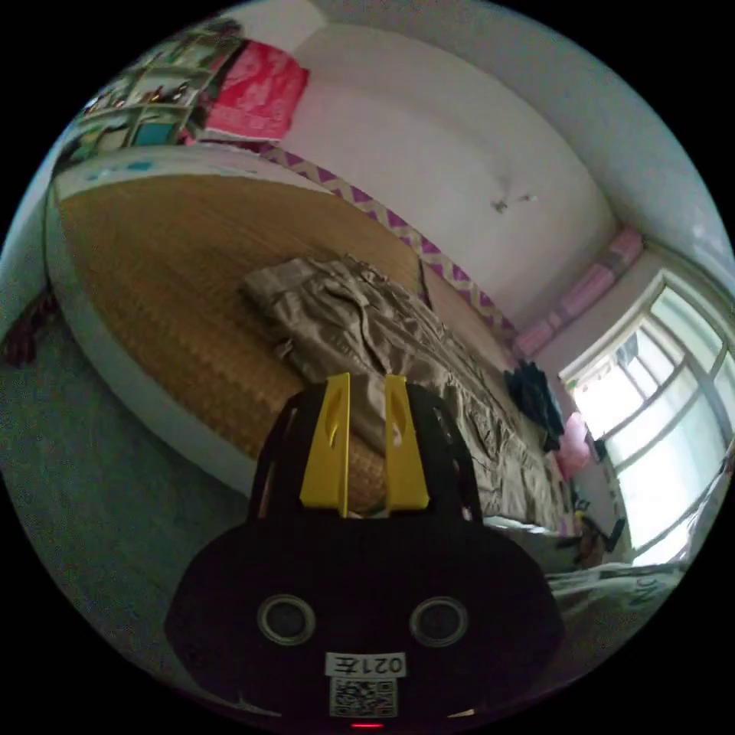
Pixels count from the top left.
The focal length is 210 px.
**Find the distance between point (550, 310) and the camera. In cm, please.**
~191.3 cm

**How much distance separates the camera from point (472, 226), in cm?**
~162.5 cm

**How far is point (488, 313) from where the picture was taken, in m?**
~2.153 m

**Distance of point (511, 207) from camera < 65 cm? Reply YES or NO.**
NO

